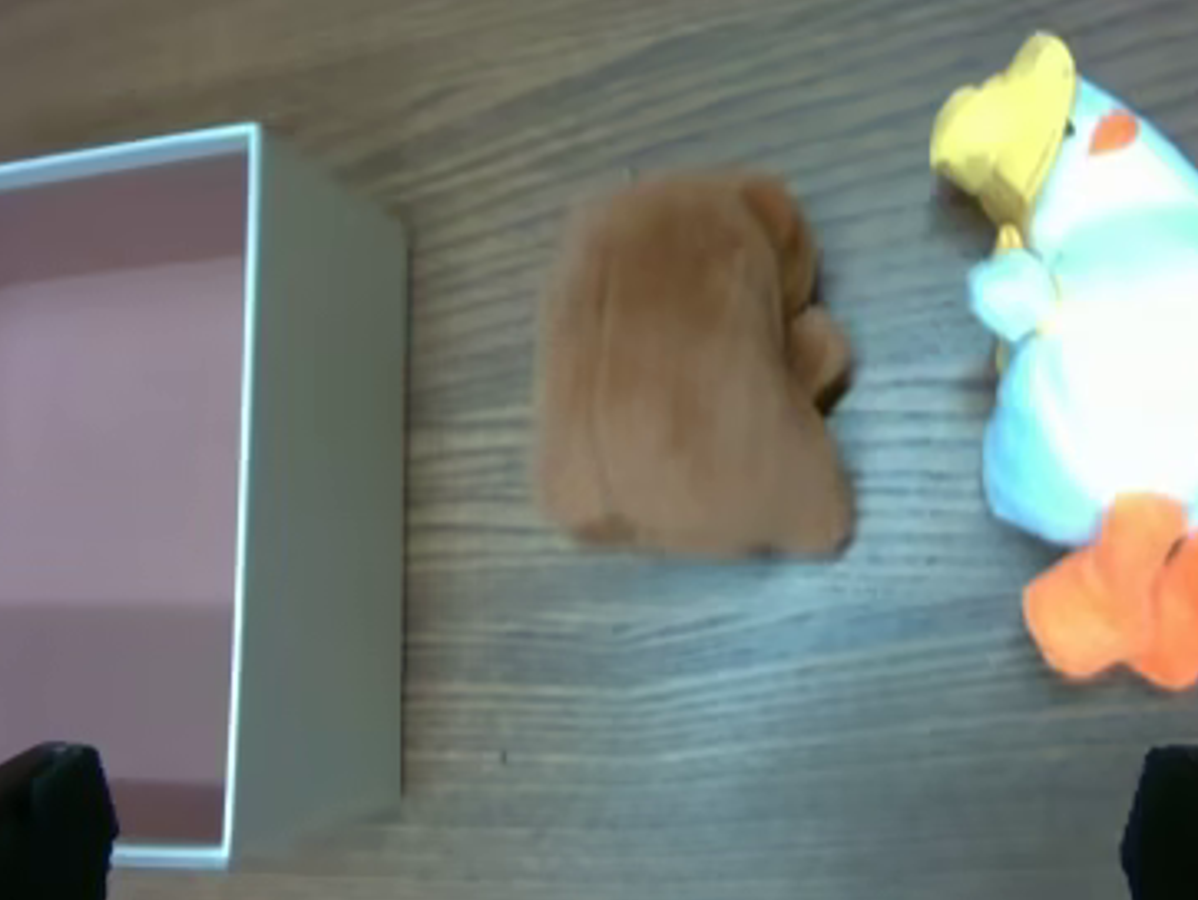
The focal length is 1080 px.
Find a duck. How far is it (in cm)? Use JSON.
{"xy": [1130, 299], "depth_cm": 23.8}
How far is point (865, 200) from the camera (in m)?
0.331
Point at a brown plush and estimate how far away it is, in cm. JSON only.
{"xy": [690, 349], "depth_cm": 25.2}
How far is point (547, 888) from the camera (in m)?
0.324
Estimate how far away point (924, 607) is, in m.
0.306
